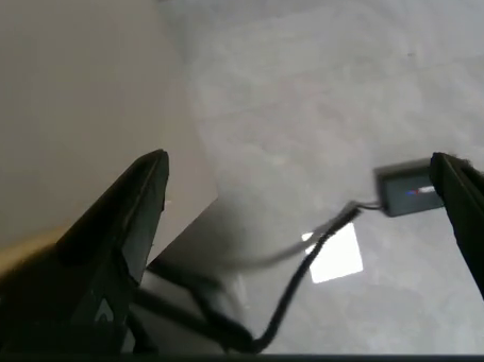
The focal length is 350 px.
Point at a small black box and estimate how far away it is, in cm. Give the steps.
Position in the image: (406, 192)
Edges: (403, 164), (413, 212)
Span in pixels = sqrt((413 - 403)^2 + (212 - 164)^2) = 49 px
True span: about 11.5 cm
Distance from the camera = focal length * true span / span in pixels = 350 * 11.5 / 49 = 82.1 cm
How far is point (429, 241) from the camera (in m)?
0.807
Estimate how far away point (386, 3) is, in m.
0.767
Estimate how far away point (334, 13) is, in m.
0.757
